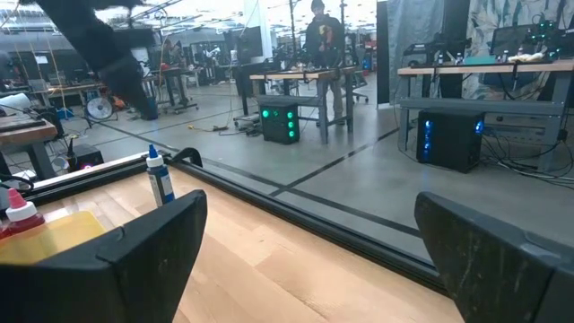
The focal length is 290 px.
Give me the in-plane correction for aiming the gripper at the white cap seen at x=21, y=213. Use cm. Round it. Left 35 cm, down 14 cm.
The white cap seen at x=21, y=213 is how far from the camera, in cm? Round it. 37 cm.
